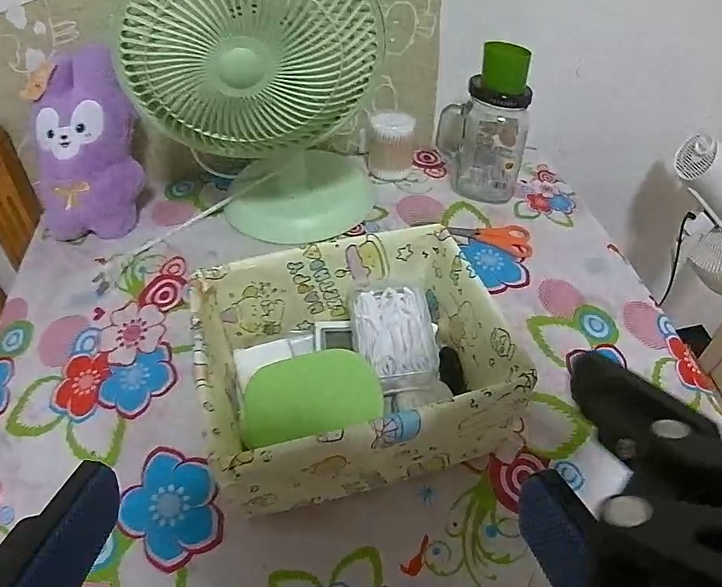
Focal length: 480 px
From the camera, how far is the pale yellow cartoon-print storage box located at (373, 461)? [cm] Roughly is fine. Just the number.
27
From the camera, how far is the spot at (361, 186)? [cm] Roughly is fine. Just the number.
55
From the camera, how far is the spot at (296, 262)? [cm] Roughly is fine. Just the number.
35
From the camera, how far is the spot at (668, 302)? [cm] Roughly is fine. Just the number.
114
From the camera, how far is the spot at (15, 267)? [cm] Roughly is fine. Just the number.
57
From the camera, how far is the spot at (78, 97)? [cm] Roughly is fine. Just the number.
43
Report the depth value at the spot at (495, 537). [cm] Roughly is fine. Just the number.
30
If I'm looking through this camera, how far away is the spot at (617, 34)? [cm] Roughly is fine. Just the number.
57
